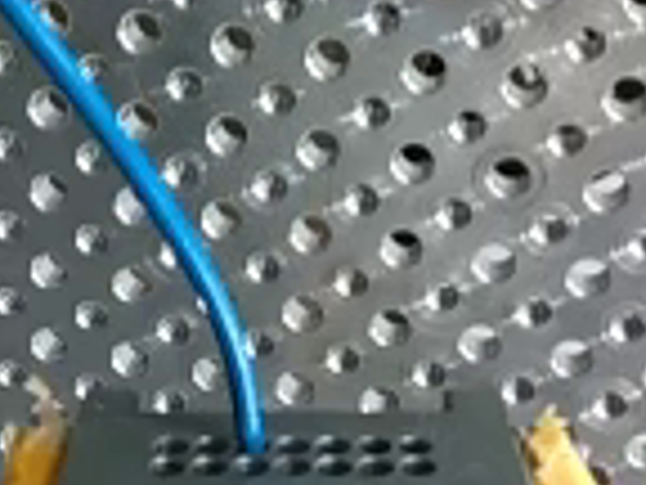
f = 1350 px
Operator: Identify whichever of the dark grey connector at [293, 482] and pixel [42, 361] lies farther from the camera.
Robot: It would be pixel [42, 361].
